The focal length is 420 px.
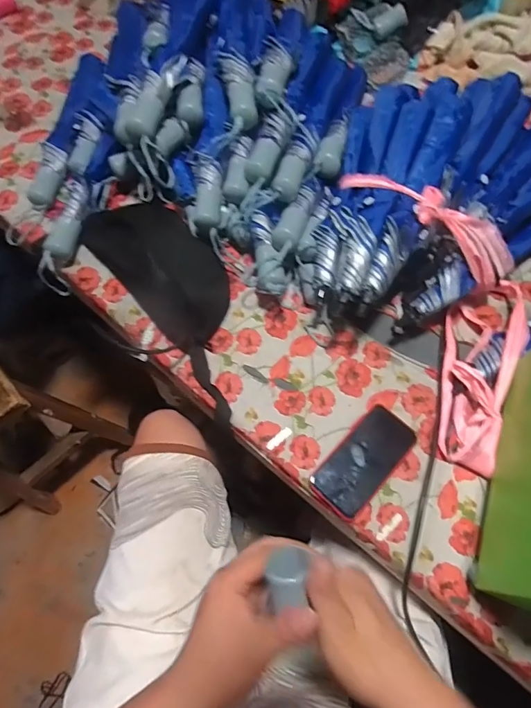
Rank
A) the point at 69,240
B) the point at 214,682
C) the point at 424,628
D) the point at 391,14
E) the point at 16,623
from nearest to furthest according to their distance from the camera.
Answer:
the point at 214,682 → the point at 424,628 → the point at 69,240 → the point at 391,14 → the point at 16,623

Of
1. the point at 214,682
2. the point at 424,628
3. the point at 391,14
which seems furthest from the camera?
the point at 391,14

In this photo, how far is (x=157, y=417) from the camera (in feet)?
1.949

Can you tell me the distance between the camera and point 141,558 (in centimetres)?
48.3

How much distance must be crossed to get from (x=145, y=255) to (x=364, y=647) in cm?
48.9

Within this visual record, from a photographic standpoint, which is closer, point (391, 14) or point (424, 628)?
point (424, 628)

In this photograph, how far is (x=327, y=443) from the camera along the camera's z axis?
54.1 cm

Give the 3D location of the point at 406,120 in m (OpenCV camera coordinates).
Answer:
(0.191, -0.317, 0.568)

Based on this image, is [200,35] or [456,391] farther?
[200,35]

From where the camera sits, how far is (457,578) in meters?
0.482

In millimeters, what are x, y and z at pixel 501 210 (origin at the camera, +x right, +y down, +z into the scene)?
(320, -194, 567)

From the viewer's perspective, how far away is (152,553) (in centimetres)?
48.6

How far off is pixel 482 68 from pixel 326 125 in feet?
1.247

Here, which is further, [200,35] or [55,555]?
[55,555]

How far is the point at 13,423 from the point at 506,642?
52.96 inches

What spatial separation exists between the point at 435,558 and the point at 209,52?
77.7 centimetres

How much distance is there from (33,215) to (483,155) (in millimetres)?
677

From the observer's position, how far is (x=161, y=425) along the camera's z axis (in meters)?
0.585

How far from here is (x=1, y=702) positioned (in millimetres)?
979

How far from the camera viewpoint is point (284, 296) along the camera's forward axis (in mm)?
624

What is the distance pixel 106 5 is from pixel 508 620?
124.0 centimetres

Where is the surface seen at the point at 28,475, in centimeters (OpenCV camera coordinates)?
(-56.1, 28.8, 99.3)

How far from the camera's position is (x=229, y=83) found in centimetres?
59.2
